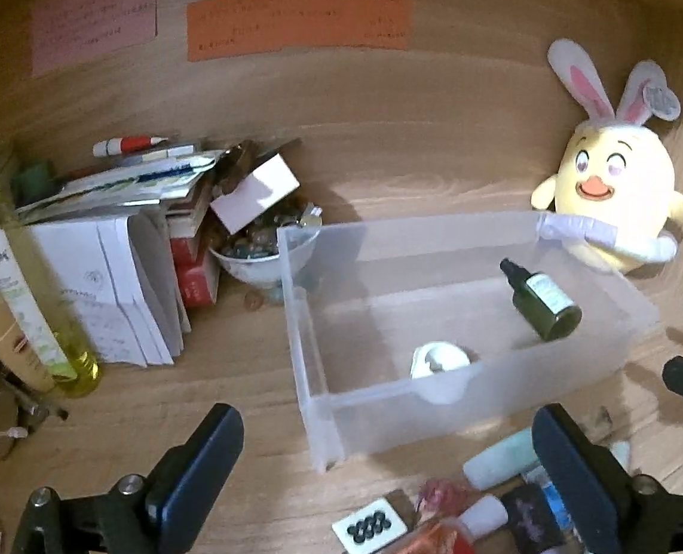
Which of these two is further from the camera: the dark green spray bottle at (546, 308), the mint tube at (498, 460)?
It's the dark green spray bottle.

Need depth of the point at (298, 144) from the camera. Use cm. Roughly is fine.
Roughly 35 centimeters.

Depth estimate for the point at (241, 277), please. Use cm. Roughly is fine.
32 centimeters from the camera.

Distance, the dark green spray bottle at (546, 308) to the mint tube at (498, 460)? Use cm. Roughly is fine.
They're about 13 centimeters apart.

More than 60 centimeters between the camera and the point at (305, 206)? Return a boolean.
false

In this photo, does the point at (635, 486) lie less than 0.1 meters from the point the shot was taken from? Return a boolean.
true

